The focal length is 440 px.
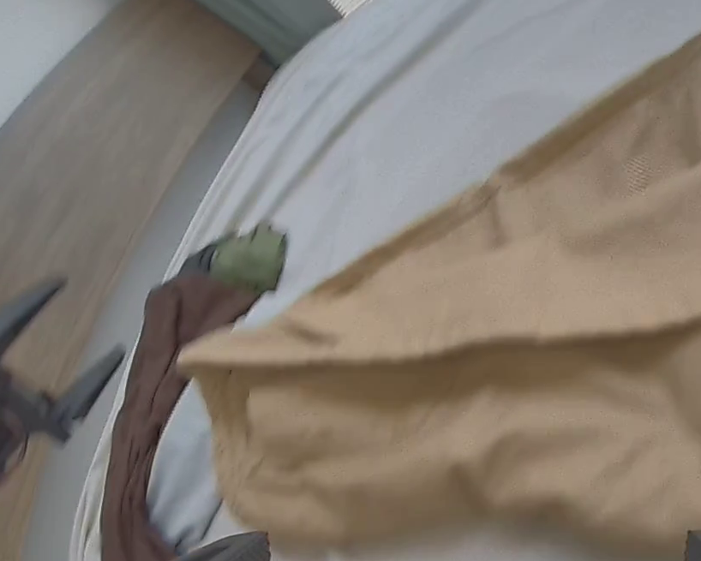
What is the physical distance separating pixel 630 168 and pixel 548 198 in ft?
0.182

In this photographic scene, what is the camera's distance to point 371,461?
0.725 feet

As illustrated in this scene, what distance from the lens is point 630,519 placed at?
0.125 metres

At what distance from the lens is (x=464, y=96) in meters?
0.413

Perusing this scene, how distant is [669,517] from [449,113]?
390 millimetres

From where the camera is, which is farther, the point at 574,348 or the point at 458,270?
the point at 458,270

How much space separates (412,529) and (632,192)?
226 millimetres

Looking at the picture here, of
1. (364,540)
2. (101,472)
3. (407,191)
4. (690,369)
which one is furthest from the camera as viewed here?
(101,472)

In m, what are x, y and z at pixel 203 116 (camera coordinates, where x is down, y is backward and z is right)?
(-0.428, -1.164, -0.398)

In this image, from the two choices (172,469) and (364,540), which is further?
(172,469)

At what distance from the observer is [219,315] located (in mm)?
509

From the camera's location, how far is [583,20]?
0.338 metres

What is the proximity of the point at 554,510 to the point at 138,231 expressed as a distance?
1.035 m

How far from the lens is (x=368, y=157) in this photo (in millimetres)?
504

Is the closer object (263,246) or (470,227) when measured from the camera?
(470,227)

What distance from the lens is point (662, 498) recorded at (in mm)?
121

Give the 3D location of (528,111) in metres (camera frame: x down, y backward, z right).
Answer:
(-0.138, -0.324, 0.135)

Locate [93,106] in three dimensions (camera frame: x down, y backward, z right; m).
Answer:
(-0.402, -0.990, -0.616)

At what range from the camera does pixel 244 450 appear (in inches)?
12.41

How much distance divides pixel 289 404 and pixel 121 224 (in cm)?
87.1

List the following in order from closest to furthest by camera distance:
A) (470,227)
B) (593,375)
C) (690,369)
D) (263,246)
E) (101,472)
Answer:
1. (690,369)
2. (593,375)
3. (470,227)
4. (263,246)
5. (101,472)

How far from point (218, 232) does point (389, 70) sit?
39.0cm

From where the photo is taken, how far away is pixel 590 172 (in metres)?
0.239
